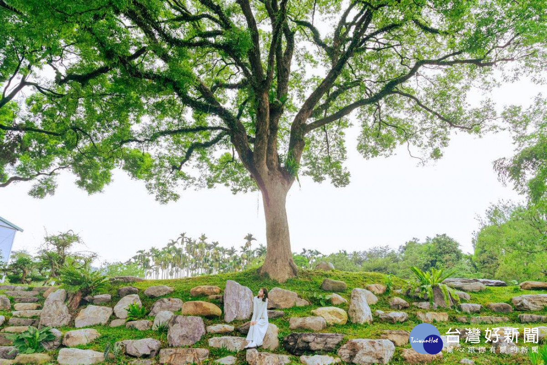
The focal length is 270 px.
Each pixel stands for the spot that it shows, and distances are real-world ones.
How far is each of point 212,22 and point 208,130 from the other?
4.08 metres

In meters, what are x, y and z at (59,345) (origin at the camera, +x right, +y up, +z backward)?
(-4.66, -3.55, -5.94)

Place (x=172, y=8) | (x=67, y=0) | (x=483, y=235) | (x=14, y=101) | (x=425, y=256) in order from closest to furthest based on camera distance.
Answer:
(x=67, y=0), (x=172, y=8), (x=14, y=101), (x=483, y=235), (x=425, y=256)

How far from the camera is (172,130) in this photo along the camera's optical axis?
9.84 metres

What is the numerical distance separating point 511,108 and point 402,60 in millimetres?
4162

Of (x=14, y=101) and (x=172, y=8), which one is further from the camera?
(x=14, y=101)

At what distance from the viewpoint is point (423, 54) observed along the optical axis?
964cm

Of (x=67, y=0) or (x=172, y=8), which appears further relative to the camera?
(x=172, y=8)

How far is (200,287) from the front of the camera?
7.69 m

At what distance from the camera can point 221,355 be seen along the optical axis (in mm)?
5418

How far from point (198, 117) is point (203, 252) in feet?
128

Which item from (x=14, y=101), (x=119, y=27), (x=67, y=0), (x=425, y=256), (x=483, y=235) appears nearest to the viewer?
(x=67, y=0)

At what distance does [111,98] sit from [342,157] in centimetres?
989

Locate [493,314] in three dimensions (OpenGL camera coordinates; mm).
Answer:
(5700, -3401, -7039)

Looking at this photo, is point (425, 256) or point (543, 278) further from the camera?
point (425, 256)

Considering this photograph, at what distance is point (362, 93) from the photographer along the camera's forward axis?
11148 mm

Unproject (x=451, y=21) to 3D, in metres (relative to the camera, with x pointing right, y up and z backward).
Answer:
(4.83, 4.36, -7.39)

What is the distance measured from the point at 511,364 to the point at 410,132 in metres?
9.58

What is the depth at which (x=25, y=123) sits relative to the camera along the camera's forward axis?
1027 centimetres

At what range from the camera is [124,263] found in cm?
1775

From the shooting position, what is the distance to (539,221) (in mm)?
13898

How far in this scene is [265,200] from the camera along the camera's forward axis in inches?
373

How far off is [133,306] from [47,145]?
9.06 m
